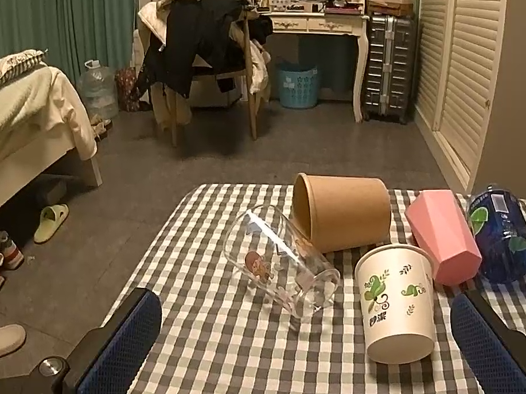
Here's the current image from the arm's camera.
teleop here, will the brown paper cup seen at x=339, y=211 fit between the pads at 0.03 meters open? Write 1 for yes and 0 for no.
0
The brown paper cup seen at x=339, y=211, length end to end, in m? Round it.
Roughly 0.11 meters at its longest.
